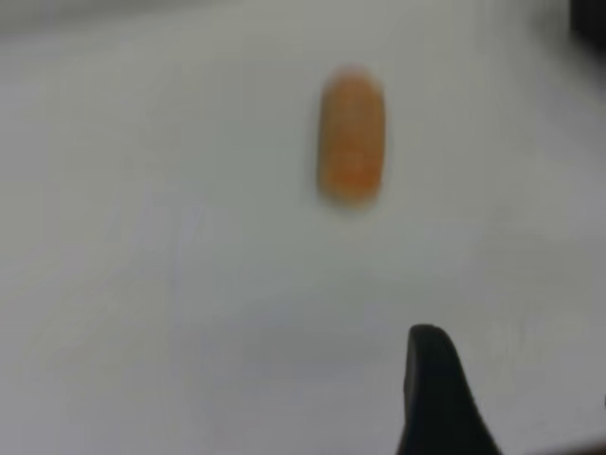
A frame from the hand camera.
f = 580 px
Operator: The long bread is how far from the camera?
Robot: Approximately 52.1 centimetres.
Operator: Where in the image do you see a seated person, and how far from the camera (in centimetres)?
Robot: Can't see any seated person.
